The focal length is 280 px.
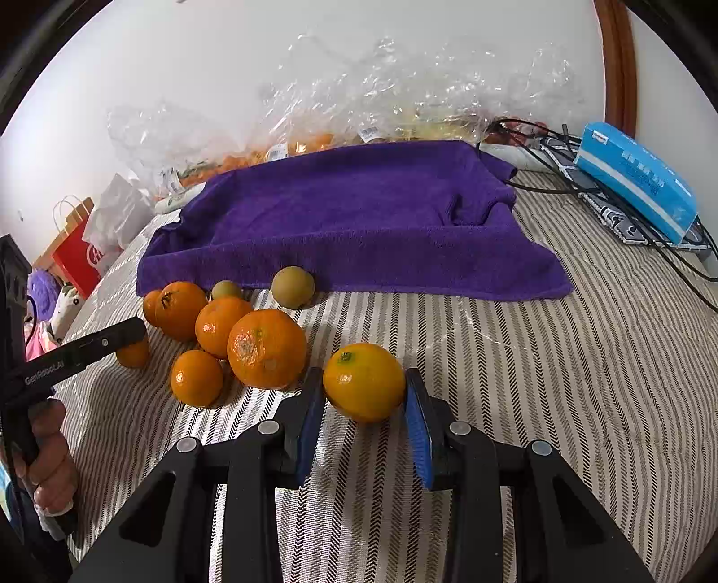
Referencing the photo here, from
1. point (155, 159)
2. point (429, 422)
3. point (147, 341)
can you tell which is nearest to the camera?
point (429, 422)

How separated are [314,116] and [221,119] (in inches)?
7.43

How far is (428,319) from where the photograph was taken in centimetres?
15.6

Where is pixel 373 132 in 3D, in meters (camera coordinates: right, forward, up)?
(0.012, 0.333, 0.243)

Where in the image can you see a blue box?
(637,184)

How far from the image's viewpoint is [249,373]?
12.4 centimetres

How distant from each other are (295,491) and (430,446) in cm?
7.1

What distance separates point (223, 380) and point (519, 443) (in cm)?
15.9

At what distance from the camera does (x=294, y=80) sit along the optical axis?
1.089ft

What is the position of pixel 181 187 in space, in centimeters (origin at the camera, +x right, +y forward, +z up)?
(-32.4, 37.6, 20.9)

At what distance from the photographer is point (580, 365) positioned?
11.5 cm

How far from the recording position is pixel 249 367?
0.123 meters

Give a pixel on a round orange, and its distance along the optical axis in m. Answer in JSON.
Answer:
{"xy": [365, 381], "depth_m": 0.099}

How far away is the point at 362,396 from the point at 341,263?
0.318 ft

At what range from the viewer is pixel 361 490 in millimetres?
97

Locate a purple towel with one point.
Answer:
(359, 224)

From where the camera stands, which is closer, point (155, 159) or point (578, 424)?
point (578, 424)

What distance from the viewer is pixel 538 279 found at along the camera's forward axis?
14.6cm

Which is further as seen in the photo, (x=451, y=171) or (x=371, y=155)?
(x=371, y=155)

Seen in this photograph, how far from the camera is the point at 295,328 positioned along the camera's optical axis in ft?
0.443
